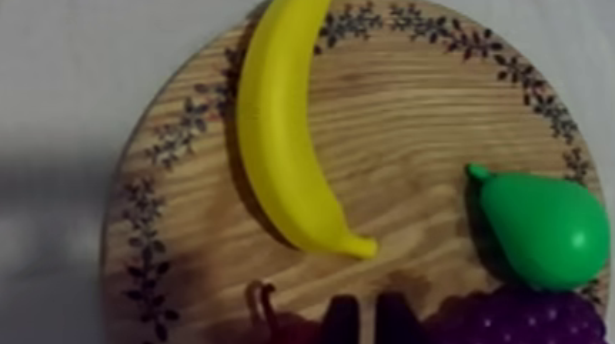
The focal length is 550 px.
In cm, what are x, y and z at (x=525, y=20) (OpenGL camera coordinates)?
(15.9, 11.5, -37.6)

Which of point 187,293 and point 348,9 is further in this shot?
point 348,9

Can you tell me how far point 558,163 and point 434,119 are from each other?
9.7cm

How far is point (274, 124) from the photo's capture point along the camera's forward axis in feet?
0.864

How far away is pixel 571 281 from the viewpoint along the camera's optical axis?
0.958 feet

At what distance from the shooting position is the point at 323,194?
0.906 feet

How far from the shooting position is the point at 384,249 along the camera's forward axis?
0.316 m

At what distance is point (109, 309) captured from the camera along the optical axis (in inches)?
10.20

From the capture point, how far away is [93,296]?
269 mm

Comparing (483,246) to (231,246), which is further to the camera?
(483,246)

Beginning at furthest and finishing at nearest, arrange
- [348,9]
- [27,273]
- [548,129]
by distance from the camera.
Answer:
1. [548,129]
2. [348,9]
3. [27,273]

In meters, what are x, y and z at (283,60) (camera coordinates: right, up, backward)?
(-0.012, 0.054, -0.267)

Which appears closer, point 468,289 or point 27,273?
point 27,273

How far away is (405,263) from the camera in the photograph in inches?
12.57

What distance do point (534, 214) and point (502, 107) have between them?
0.274ft

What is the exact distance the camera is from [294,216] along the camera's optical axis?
0.272m

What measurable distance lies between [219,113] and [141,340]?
125 mm

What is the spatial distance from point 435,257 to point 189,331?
15.2cm

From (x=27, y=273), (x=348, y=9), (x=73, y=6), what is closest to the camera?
(x=27, y=273)

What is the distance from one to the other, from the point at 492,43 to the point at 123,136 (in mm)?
238

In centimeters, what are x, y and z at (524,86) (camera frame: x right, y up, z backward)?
(14.5, 6.0, -35.1)

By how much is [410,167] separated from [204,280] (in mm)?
138

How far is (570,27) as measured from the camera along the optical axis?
0.389m
